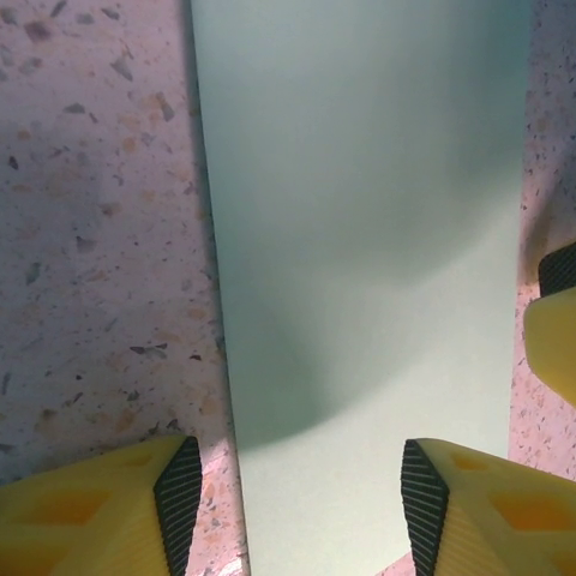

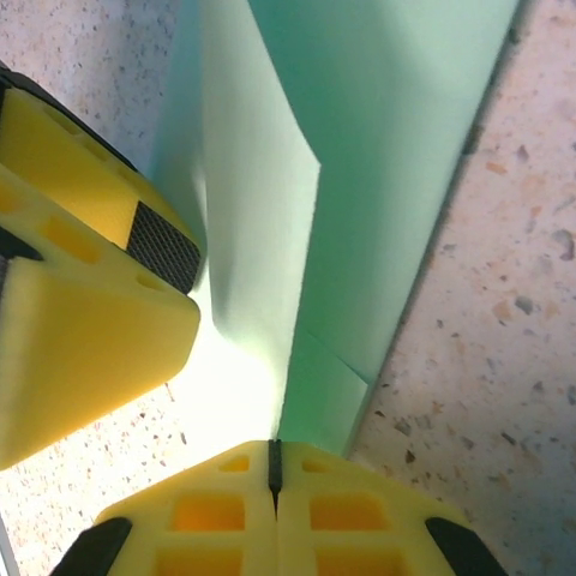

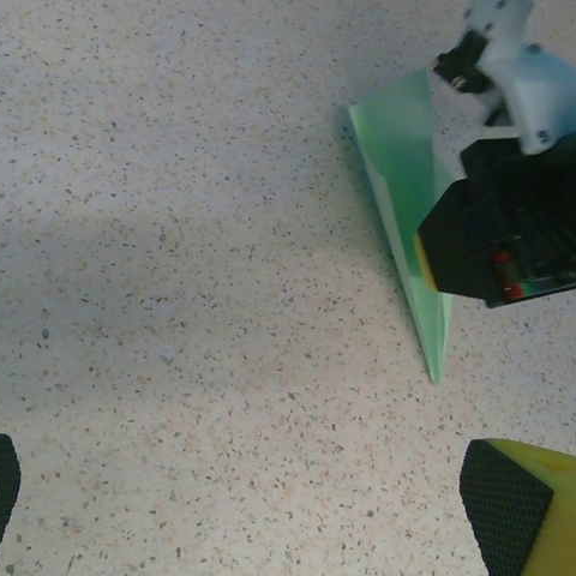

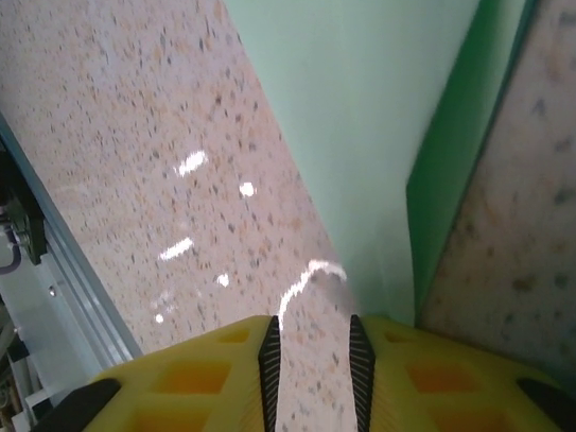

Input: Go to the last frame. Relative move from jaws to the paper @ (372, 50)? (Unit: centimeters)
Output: right 1.0, up 6.0, forward 0.9
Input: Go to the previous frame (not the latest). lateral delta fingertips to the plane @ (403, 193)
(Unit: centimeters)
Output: right 11.0
